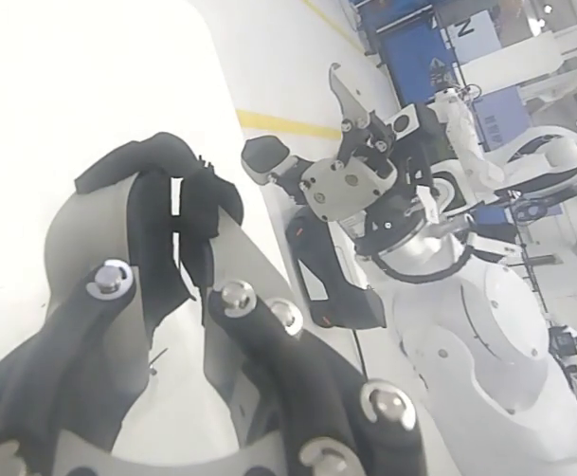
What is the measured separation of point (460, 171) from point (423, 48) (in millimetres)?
5022

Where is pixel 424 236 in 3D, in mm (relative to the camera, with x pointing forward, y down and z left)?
(388, -5, -103)

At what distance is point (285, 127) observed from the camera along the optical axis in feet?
8.920

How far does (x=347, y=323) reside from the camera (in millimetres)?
2298

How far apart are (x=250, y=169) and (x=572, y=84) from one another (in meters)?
8.418

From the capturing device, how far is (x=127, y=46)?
45.3 centimetres

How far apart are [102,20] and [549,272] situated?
8.179m

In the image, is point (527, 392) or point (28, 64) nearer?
point (28, 64)

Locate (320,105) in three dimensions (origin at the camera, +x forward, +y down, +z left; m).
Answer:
(3.522, -1.099, -0.225)

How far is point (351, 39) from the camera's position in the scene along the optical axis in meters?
5.316

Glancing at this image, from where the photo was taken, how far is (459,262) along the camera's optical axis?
0.382 m

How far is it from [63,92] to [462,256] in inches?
14.82

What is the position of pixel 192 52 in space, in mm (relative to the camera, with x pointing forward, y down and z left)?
(588, -278, 143)

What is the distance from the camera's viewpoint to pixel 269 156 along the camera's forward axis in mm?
412

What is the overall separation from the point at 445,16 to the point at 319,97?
3720mm

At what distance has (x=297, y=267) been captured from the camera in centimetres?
236.6

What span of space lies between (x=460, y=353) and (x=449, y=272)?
6.1 centimetres

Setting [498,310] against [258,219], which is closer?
[498,310]

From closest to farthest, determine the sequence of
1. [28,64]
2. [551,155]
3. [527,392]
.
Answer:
[28,64] < [527,392] < [551,155]

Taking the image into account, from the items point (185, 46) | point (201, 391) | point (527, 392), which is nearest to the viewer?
point (527, 392)

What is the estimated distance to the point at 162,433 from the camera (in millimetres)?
380

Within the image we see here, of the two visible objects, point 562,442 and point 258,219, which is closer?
point 562,442

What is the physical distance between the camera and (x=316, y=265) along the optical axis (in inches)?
88.65
